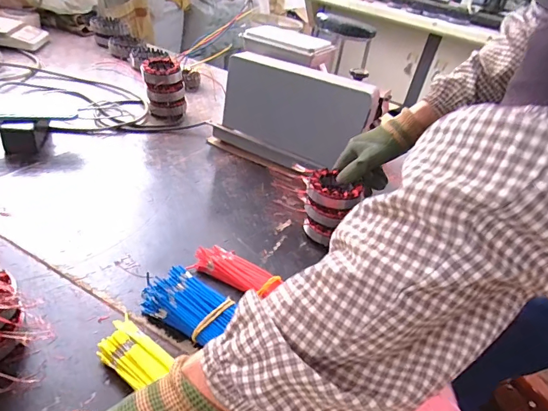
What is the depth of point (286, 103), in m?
0.758
